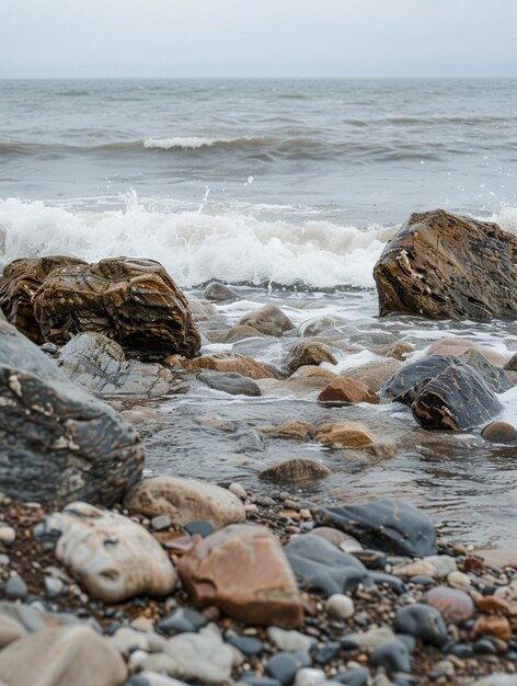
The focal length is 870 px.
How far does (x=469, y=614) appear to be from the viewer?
299 centimetres

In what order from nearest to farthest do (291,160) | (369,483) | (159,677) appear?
(159,677), (369,483), (291,160)

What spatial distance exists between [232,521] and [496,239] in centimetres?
683

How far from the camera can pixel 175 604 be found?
283 cm

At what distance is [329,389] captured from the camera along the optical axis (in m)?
6.15

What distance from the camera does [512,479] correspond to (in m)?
4.85

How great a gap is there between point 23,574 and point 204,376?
3.83m

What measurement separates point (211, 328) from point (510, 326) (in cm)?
309

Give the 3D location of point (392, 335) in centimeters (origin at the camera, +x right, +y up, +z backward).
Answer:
(129, 7, -838)

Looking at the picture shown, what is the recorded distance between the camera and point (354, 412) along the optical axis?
5.95 meters

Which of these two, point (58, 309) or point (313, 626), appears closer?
point (313, 626)

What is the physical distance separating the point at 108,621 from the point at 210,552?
1.39ft

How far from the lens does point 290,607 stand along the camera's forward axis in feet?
9.02

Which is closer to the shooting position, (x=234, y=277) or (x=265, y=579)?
(x=265, y=579)

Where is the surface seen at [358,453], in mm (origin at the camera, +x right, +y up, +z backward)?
(584, -642, -5078)

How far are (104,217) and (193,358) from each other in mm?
7334

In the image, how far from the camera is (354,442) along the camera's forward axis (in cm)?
519

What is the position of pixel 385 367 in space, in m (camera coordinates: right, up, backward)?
(1.01, -0.20, -6.94)

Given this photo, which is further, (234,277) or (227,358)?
(234,277)

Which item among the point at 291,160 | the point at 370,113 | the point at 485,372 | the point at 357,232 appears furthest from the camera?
the point at 370,113

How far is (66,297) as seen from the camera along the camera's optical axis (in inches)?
277

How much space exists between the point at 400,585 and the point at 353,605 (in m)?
0.29

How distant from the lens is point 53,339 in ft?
23.6
